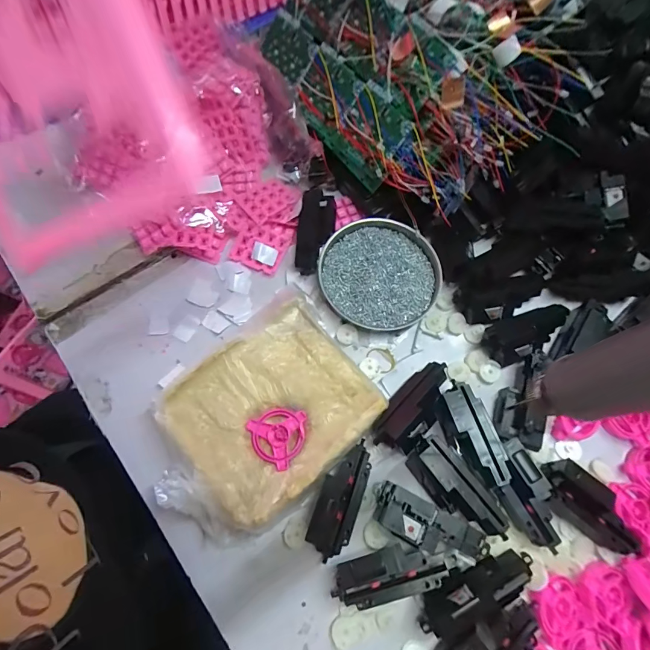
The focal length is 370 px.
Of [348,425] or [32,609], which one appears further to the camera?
[348,425]

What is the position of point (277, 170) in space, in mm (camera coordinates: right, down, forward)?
(-60, -194, 464)

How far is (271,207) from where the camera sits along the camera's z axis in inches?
17.03

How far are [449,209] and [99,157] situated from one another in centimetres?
41.5

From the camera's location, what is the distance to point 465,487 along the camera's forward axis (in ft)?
1.076

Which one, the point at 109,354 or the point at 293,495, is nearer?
the point at 293,495

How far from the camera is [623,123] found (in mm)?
388

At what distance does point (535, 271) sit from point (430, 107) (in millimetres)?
214

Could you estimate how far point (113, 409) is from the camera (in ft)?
1.246

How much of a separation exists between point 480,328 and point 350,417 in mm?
183

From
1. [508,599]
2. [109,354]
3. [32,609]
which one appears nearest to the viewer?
[32,609]

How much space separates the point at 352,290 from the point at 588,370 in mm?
282

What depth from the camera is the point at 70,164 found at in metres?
0.428

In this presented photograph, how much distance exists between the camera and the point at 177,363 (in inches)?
15.66

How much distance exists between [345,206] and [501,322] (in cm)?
23.1

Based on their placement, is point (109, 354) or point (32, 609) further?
point (109, 354)

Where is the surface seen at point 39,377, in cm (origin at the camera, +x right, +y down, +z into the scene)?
(-58.9, 10.9, 75.9)

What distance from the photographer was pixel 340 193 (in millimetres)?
470

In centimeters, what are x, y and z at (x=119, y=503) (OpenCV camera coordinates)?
(-19.8, 17.1, 35.4)

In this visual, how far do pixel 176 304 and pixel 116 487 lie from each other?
0.636ft

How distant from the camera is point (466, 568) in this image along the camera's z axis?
1.056 ft

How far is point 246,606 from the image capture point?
32.2 cm

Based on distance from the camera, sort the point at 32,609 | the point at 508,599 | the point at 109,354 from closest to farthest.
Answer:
1. the point at 32,609
2. the point at 508,599
3. the point at 109,354
